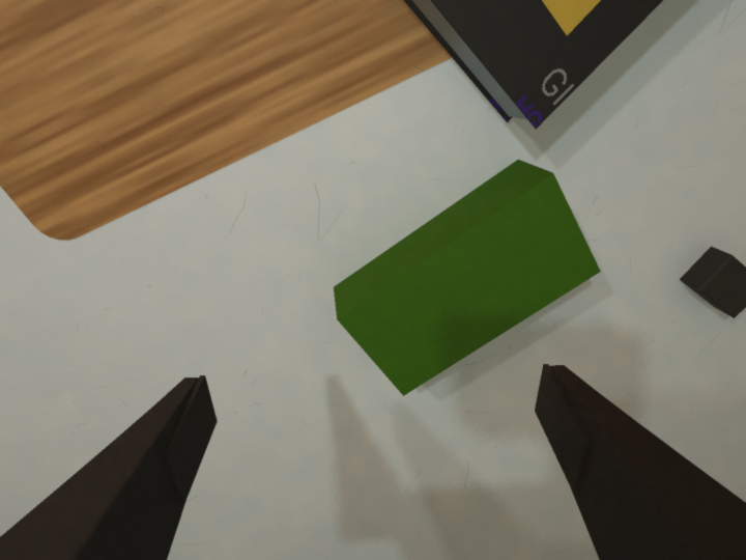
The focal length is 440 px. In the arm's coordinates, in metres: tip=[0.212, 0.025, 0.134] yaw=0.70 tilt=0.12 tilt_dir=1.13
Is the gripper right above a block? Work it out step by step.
Block: pixel (465, 276)
Where the gripper would land: (348, 265)
Offset right in the image ~ 0.046 m
Offset up in the image ~ 0.005 m (measured parallel to the ground, though from here the point appears below the landing spot)
Image right, in the arm's axes = (cos(yaw), sin(yaw)) = (cos(0.70), sin(0.70)) = (0.765, 0.644)
Image up, in the arm's axes = (-sin(yaw), cos(yaw)) = (-0.644, 0.765)
Move = offset right * image right + offset up * image up = 0.046 * (0.765, 0.644) + 0.005 * (-0.644, 0.765) = (0.032, 0.033) m
Target = tip + move = (0.212, 0.025) + (0.032, 0.033) = (0.244, 0.058) m
Length of the move = sqrt(0.032**2 + 0.033**2) = 0.046 m
Lined up (within 0.02 m)? 0.046 >= 0.02, so no
